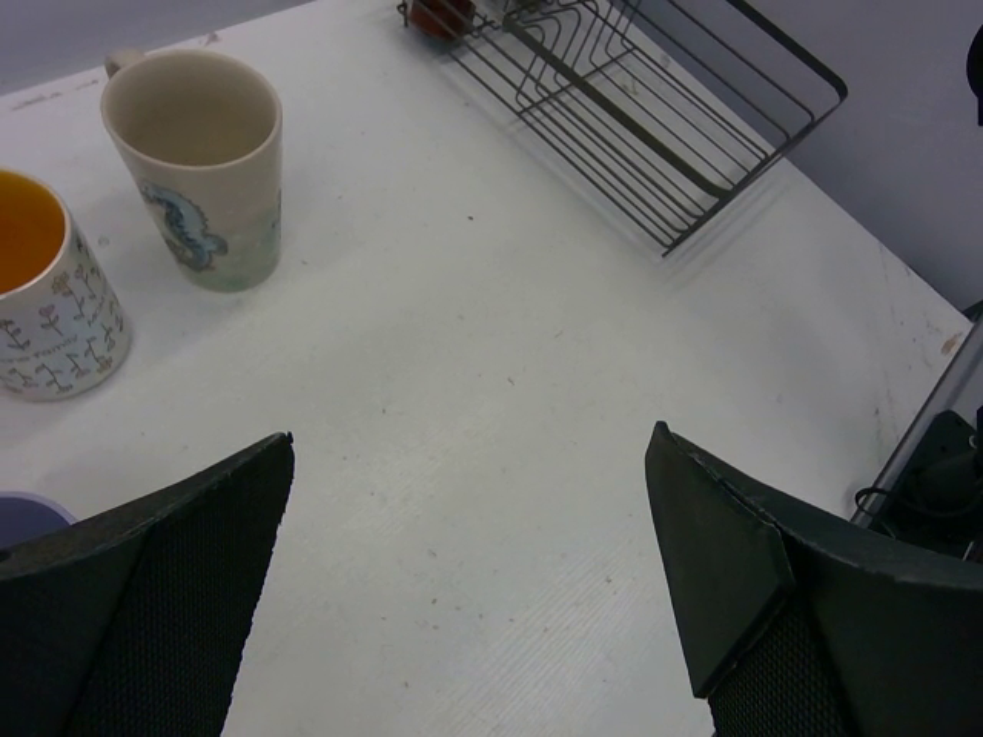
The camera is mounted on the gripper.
### What's the camera depth reading for the mug at (x=192, y=118) in m?
Estimated at 0.372 meters.

### What left-right shift would put the TCP in line with the mug at (x=192, y=118) in m?
About 0.183 meters to the left.

